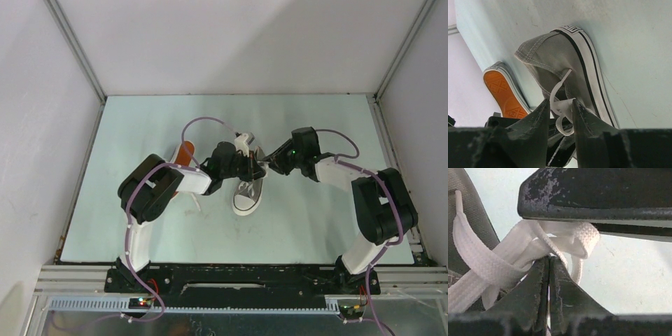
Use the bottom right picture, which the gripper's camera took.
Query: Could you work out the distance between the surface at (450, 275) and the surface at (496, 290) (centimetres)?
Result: Approx. 1.8 centimetres
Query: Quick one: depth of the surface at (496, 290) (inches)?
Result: Approx. 4.4 inches
